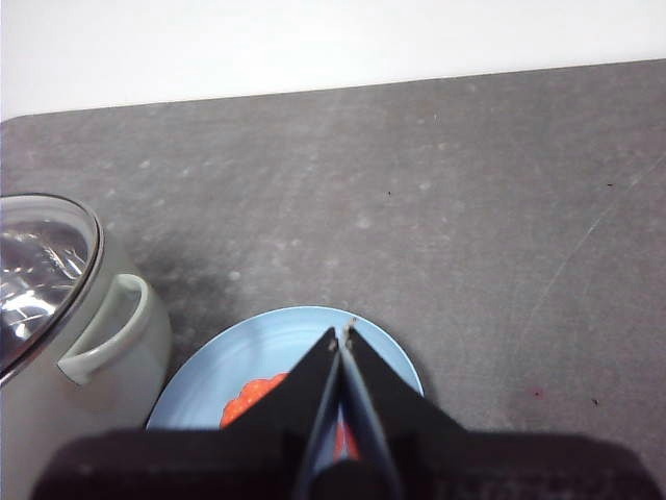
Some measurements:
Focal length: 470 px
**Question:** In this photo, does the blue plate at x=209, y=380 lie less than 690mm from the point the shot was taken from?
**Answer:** Yes

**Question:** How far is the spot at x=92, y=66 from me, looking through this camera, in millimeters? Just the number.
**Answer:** 809

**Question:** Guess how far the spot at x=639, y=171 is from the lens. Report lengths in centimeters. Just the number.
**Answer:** 48.0

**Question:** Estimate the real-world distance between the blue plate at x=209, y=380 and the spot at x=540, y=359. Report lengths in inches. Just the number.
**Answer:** 10.0

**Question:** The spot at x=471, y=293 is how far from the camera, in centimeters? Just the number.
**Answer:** 40.5

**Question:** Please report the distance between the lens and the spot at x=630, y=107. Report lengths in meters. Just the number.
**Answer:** 0.566

